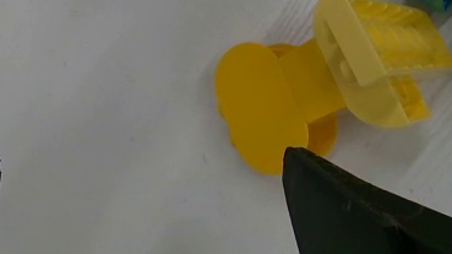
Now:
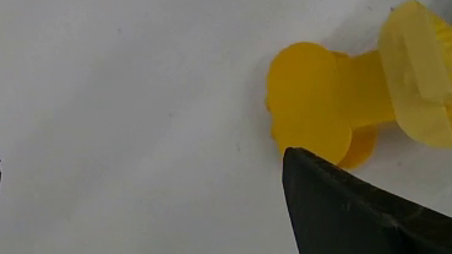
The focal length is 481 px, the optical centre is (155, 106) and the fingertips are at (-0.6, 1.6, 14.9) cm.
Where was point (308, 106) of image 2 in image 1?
[259, 109]
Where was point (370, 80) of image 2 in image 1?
[314, 70]
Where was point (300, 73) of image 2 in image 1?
[245, 75]
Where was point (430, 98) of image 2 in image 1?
[368, 85]
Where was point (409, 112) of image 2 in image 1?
[357, 97]
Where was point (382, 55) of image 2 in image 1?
[319, 44]
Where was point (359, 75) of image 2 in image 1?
[304, 66]
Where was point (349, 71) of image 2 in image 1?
[293, 64]
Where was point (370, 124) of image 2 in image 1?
[324, 115]
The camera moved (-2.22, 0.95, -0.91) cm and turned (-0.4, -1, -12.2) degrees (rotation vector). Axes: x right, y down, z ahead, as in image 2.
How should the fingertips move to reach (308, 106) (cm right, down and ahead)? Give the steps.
Same point in image 1: (259, 109)
Lens distortion: small
Corrected for the turn = (259, 109) rotated by (0.4, 1, 12.2) degrees = (265, 129)
Disparity in x = 265 − 308 = -43 px
Pixels from centre = 265 − 155 = 110 px
Depth = (focal length × move right − pixels from centre × move ahead) / disparity = (481 × (-2.22) − 110 × (-0.91)) / (-43) = (-1067.82 − (-100.1)) / (-43) = -967.72 / (-43) = 22.5 cm
Right of the camera = (x − centre x) × depth / focal length = (308 − 155) × 22.5 / 481 = 7.2 cm
Down from the camera = (y − centre y) × depth / focal length = (106 − 106) × 22.5 / 481 = 0.0 cm
Offset = (right, down, depth) − fingertips = (7.2, 0.0, 22.5) − (-0.6, 1.6, 14.9) = (7.8, -1.6, 7.6) cm
Between the fingers? no
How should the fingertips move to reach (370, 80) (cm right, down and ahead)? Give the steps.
Same point in image 1: (314, 70)
Lens distortion: small
Corrected for the turn = (314, 70) rotated by (0.4, 1, 12.2) degrees = (328, 102)
Disparity in x = 328 − 370 = -42 px
Pixels from centre = 328 − 155 = 173 px
Depth = (focal length × move right − pixels from centre × move ahead) / disparity = (481 × (-2.22) − 173 × (-0.91)) / (-42) = (-1067.82 − (-157.43)) / (-42) = -910.39 / (-42) = 21.7 cm
Right of the camera = (x − centre x) × depth / focal length = (370 − 155) × 21.7 / 481 = 9.7 cm
Down from the camera = (y − centre y) × depth / focal length = (80 − 106) × 21.7 / 481 = -1.2 cm
Offset = (right, down, depth) − fingertips = (9.7, -1.2, 21.7) − (-0.6, 1.6, 14.9) = (10.3, -2.8, 6.8) cm
Between the fingers? no
